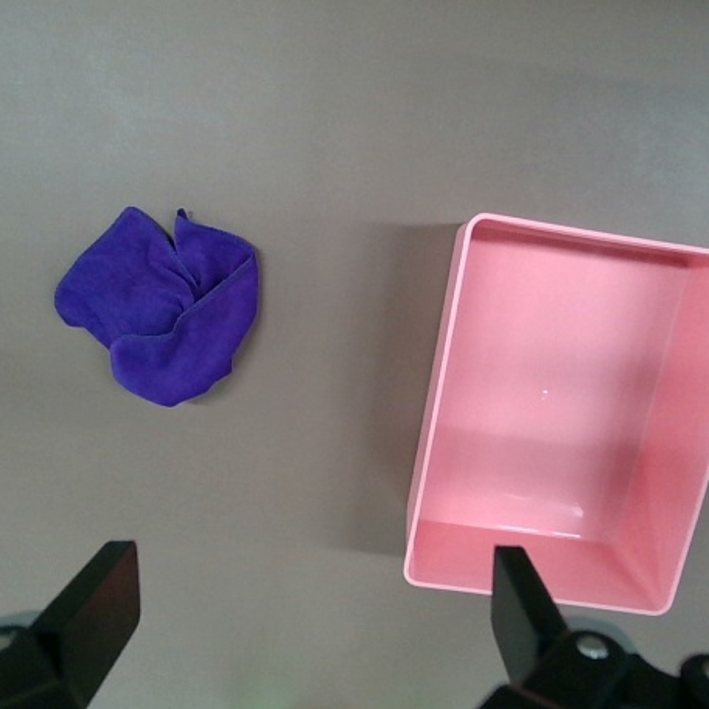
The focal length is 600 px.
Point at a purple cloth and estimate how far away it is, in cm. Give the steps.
Location: (168, 305)
Edge pixels: (103, 235), (230, 358)
Apparent size = √((230 - 103)² + (358 - 235)²) = 177 px
True size ≈ 16.2 cm
Depth = focal length · true size / apparent size = 600 · 16.2 / 177 = 54.9 cm
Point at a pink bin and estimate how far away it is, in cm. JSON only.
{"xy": [594, 347], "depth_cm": 58.1}
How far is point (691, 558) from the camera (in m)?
0.632
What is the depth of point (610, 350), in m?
0.581
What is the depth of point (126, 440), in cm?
60.3
